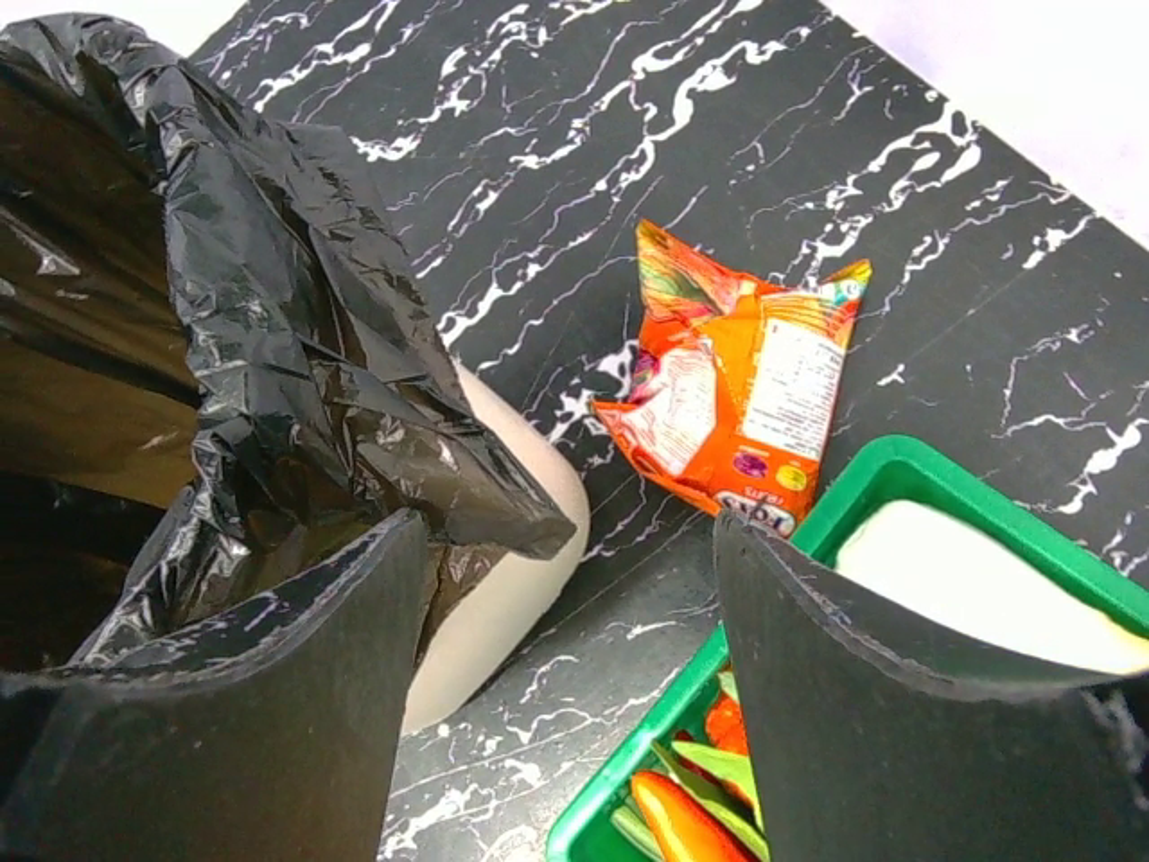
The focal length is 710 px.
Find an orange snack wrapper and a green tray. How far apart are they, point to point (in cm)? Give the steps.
Orange snack wrapper: at (724, 417), depth ≈ 34.3 cm
Green tray: at (894, 467), depth ≈ 30.2 cm
Gap in the image plane ≈ 7.0 cm
Depth gap = 34.3 - 30.2 = 4.1 cm
Straight-line distance = √(gap in the image plane² + depth gap²) = √(7.0² + 4.1²) = 8.1 cm
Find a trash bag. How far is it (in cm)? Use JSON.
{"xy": [225, 363], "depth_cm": 12.8}
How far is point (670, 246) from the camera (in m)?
0.382
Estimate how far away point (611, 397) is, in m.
0.413
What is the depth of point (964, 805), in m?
0.058
